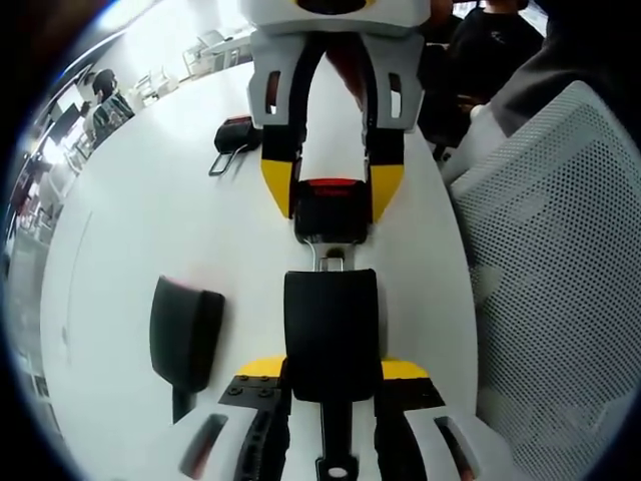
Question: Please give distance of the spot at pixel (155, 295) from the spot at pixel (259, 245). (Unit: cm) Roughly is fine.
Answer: approx. 9 cm

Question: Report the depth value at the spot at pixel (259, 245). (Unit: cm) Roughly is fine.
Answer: approx. 15 cm

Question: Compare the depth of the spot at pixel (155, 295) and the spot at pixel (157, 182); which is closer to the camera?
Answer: the spot at pixel (155, 295)

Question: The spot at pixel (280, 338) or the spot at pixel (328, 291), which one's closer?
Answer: the spot at pixel (328, 291)

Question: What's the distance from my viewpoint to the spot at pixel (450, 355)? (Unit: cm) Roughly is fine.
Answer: approx. 12 cm

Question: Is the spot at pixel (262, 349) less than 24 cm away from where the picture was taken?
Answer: yes

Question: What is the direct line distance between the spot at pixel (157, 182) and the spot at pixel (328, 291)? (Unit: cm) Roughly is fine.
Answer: approx. 25 cm

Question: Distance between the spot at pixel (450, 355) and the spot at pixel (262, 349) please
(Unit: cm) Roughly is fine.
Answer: approx. 13 cm

